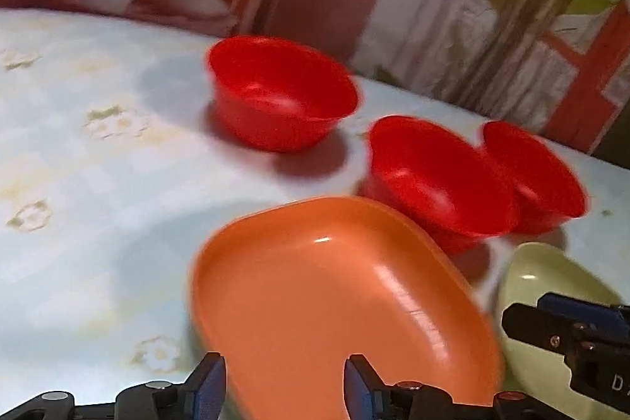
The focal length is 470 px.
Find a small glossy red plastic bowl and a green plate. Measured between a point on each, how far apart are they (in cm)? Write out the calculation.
Small glossy red plastic bowl: pixel (425, 172), depth ≈ 31.9 cm
Green plate: pixel (538, 268), depth ≈ 29.5 cm
Difference in the image plane ≈ 10.3 cm
Depth difference = 31.9 − 29.5 = 2.4 cm
Distance = √(difference in the image plane² + depth difference²) = √(10.3² + 2.4²) = 10.6 cm
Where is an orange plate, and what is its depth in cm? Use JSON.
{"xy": [303, 285], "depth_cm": 24.0}
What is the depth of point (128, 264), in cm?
22.1
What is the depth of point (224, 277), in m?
0.226
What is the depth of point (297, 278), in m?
0.242
